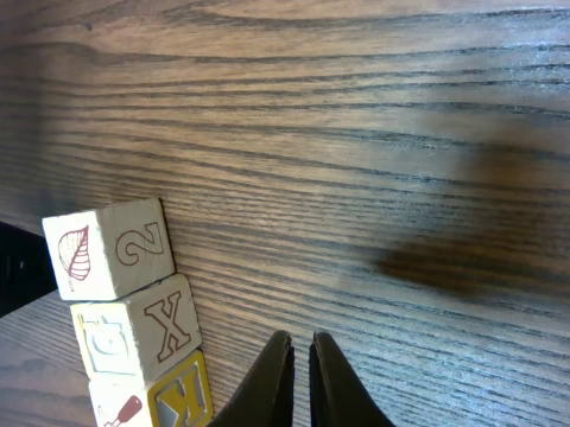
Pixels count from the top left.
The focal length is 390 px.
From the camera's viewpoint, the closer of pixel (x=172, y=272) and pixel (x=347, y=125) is pixel (x=347, y=125).
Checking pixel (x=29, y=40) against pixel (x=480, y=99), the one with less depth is pixel (x=480, y=99).
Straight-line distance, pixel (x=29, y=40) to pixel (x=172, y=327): 13.9 cm.
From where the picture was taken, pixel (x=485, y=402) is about 10.8 cm away.
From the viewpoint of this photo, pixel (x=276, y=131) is 12.2 cm away.
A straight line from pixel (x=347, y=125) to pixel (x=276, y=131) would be 2.4 cm long.
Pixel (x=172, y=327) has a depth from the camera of 14.1 cm.
